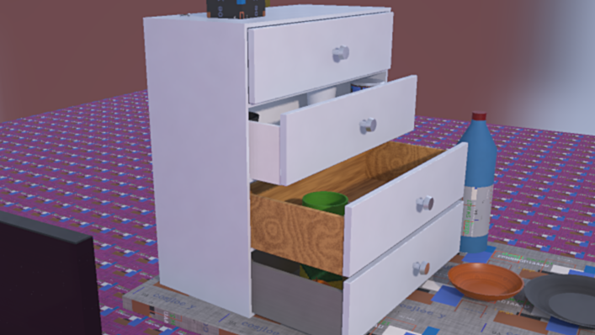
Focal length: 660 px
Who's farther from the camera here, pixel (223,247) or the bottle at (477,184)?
The bottle at (477,184).
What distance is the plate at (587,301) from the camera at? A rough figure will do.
1.3 meters.
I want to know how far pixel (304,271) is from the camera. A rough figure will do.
1.3 meters.
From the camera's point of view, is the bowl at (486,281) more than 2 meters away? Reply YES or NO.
NO.
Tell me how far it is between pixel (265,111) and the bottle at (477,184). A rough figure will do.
0.5 meters.
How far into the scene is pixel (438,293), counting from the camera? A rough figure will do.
1.3 meters.
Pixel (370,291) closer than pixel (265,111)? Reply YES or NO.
YES.
